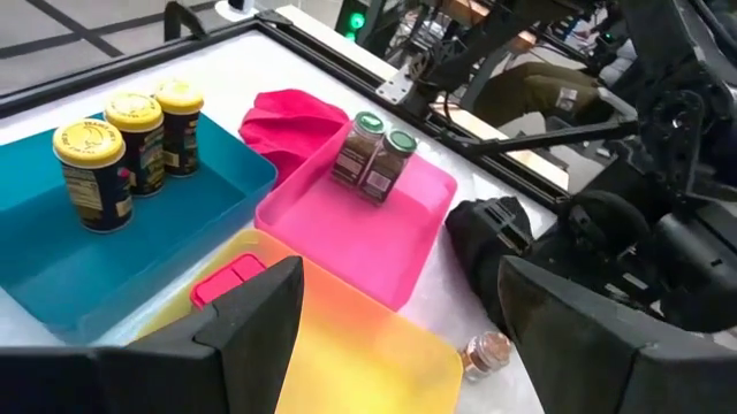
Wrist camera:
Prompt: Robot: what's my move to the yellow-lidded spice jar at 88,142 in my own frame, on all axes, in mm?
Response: 254 millimetres to the left, 2 millimetres up and 220 millimetres forward, relative to the hand.

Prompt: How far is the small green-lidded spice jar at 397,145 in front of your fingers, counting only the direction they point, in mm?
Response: Around 383 millimetres forward.

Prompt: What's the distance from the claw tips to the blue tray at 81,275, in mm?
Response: 377 millimetres.

